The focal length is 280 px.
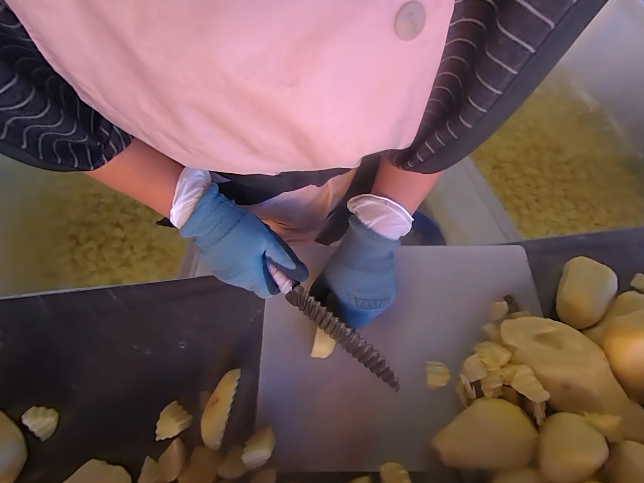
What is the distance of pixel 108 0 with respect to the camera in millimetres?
127

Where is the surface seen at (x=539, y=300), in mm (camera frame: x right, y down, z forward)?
(280, 76, 355)

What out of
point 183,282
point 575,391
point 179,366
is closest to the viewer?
point 575,391

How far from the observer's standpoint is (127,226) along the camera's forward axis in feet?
2.491

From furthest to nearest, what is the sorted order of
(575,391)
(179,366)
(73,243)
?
(73,243) → (179,366) → (575,391)

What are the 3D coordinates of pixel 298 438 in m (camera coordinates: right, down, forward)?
(-0.026, 0.216, 0.301)

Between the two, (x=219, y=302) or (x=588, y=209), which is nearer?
(x=219, y=302)

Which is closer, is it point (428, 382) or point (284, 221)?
point (428, 382)

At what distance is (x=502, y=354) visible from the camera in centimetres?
31.0

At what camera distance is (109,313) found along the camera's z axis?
0.364 m

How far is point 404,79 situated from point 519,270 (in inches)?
13.02

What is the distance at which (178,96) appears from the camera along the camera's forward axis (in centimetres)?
15.7

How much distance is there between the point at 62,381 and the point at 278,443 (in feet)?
0.896

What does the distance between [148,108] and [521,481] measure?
1.404 ft

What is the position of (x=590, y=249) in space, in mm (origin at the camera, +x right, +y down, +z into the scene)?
(369, 11, 379)

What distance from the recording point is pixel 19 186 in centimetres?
79.4

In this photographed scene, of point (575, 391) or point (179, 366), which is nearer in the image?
point (575, 391)

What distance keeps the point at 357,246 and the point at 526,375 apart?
0.737 feet

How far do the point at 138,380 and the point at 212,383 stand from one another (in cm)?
8.8

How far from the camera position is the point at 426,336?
1.122 feet

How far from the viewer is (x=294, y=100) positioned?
158 mm

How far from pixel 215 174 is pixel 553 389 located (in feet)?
1.399

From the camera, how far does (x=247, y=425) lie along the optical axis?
0.312 meters
